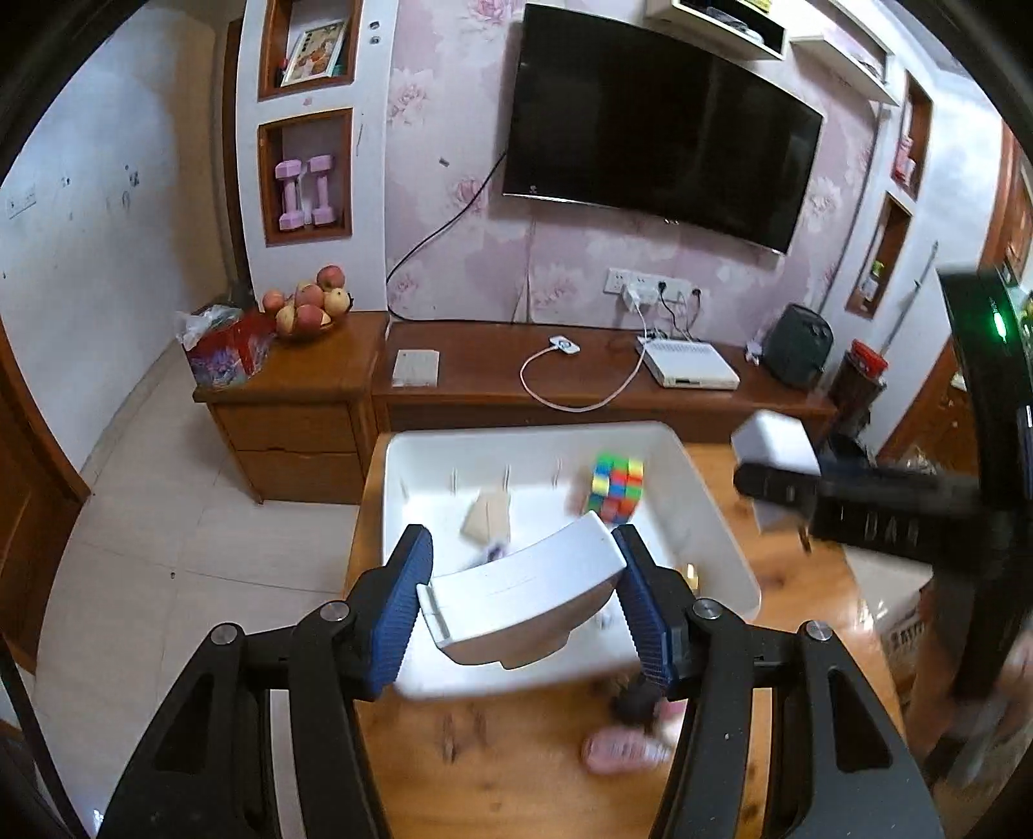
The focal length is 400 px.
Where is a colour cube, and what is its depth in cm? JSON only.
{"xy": [614, 496], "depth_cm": 39.5}
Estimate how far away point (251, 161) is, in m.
0.716
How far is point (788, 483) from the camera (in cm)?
13.3
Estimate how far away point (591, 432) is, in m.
0.420
